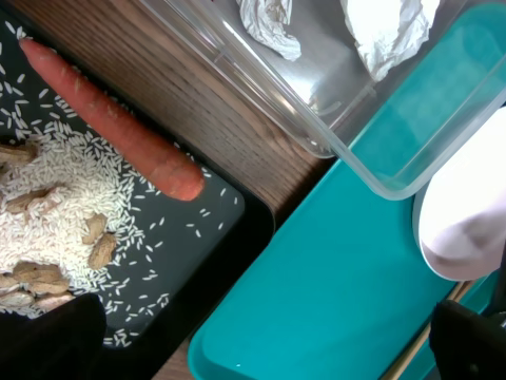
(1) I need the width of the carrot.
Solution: 2.1 centimeters
